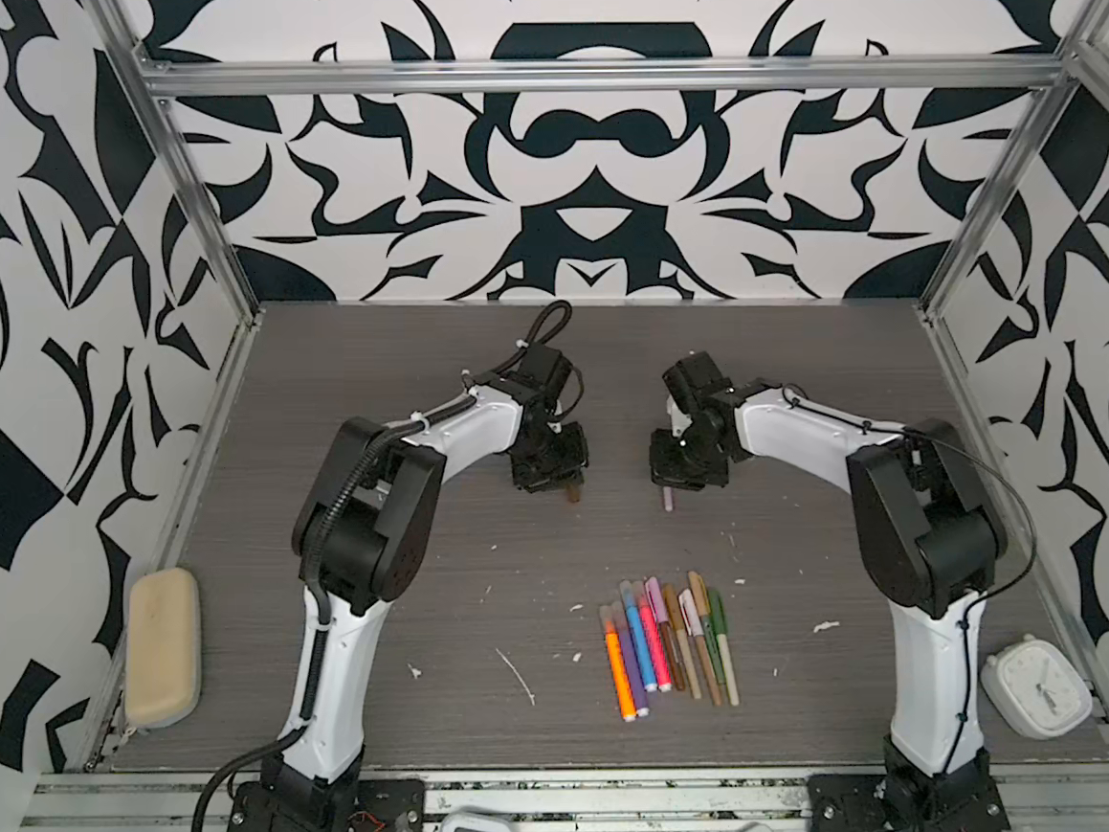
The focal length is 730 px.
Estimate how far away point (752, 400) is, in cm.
73.9
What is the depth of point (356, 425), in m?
0.60
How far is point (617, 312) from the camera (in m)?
1.24
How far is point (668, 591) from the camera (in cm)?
90.3
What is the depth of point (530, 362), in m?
0.86
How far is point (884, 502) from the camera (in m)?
0.55
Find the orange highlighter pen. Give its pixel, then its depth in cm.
(618, 671), 83.9 cm
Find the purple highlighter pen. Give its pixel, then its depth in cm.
(633, 671), 84.0 cm
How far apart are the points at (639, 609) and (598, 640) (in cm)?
6.3
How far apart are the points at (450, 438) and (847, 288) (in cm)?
88.7
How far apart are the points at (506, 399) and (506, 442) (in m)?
0.05
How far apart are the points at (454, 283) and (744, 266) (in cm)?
49.5
